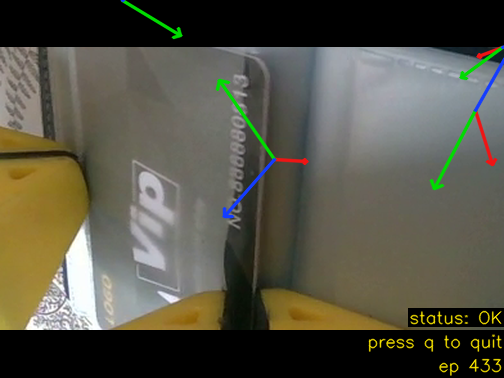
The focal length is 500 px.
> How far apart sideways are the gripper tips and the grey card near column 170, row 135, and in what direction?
0.014 meters left
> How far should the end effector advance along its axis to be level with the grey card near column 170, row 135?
~0.018 meters
